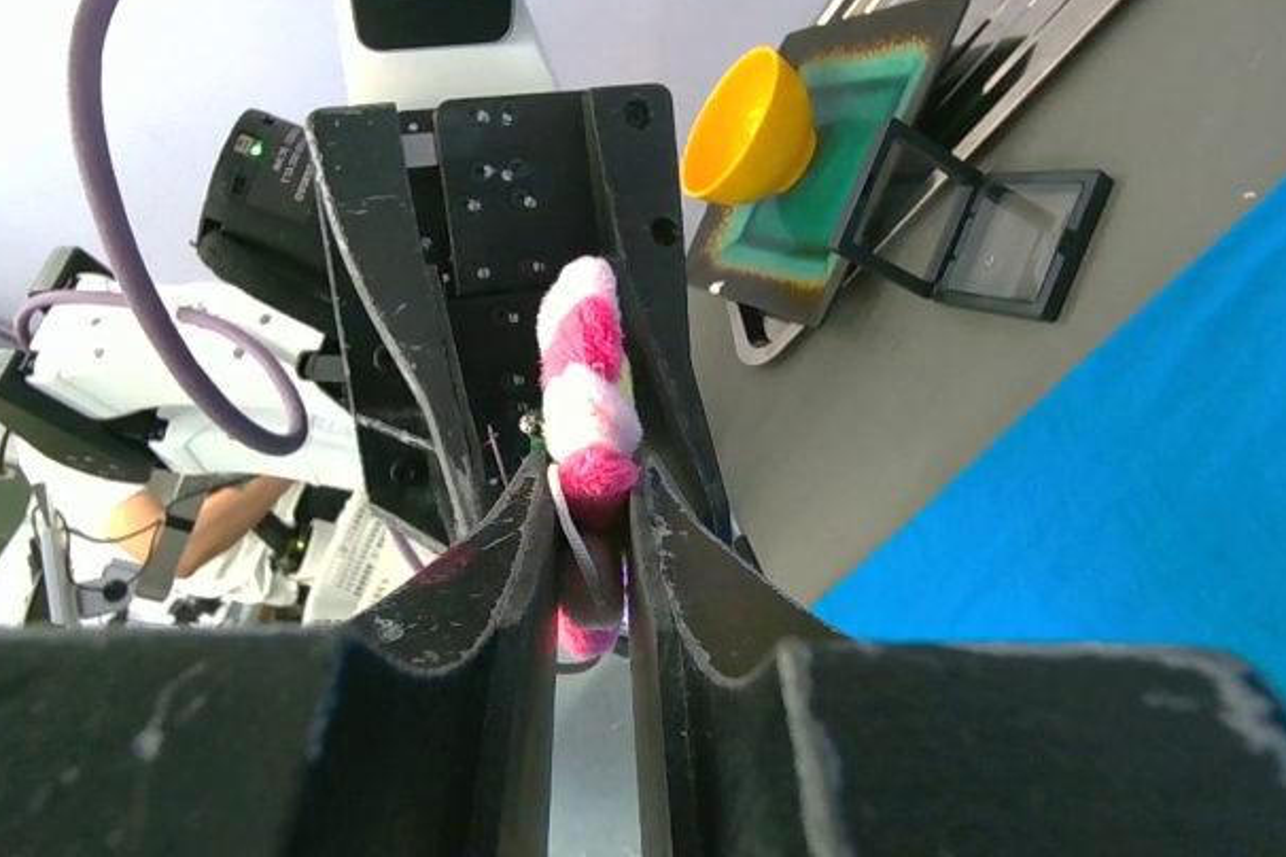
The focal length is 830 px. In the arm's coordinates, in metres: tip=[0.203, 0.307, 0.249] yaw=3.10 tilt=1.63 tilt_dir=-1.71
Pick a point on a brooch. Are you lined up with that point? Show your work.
Brooch: pixel (588, 380)
Where the gripper would land, going straight down: right of the image
Error right in the image: about 0.024 m (as if seen from straight overhead; perspective puts the point's pixel left of the landing spot)
Error up in the image: about -0.008 m
Image right, in the arm's axes = (cos(yaw), sin(yaw)) = (cos(3.10), sin(3.10)) = (-0.999, 0.042)
Image up, in the arm's axes = (-sin(yaw), cos(yaw)) = (-0.042, -0.999)
Move = error right * image right + error up * image up = 0.024 * (-0.999, 0.042) + (-0.008) * (-0.042, -0.999) = (-0.024, 0.009) m
Target = tip + move = (0.203, 0.307) + (-0.024, 0.009) = (0.179, 0.316) m
Length of the move = sqrt((-0.024)^2 + 0.009^2) = 0.026 m
Lined up (within 0.02 m)? 0.026 >= 0.02, so no
